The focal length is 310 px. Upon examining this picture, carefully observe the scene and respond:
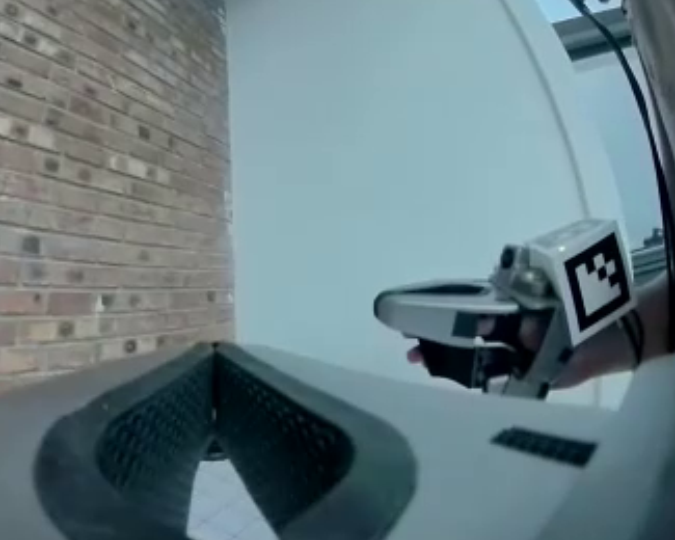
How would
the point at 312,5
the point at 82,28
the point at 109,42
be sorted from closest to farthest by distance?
the point at 82,28 → the point at 109,42 → the point at 312,5

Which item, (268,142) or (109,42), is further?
(268,142)

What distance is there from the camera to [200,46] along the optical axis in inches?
37.01

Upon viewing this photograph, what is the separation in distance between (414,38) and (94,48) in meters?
1.000

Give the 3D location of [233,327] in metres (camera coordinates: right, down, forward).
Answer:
(-0.349, 0.211, 1.085)

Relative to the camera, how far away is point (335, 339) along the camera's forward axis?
38.84 inches

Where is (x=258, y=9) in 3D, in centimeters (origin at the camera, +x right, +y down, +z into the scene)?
(-26.2, -115.4, 107.3)

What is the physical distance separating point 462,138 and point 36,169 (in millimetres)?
1083

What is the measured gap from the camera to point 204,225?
94.2 centimetres

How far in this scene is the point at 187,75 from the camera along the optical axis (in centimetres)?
86.7

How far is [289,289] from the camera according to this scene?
40.61 inches

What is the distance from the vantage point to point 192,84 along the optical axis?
0.892 meters

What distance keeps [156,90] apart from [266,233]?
1.987 feet

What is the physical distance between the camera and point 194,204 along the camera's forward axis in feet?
2.933

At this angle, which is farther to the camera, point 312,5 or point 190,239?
point 312,5

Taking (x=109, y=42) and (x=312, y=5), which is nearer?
(x=109, y=42)

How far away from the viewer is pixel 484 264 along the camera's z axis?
0.866 m

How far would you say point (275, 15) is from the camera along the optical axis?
41.25 inches

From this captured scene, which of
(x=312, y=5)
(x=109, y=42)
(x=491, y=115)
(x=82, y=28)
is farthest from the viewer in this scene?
(x=312, y=5)

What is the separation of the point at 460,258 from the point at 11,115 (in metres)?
1.129

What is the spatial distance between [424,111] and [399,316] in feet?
2.741

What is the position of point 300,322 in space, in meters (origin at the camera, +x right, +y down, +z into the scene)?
(-0.112, 0.167, 1.020)

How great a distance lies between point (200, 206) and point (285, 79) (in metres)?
0.591
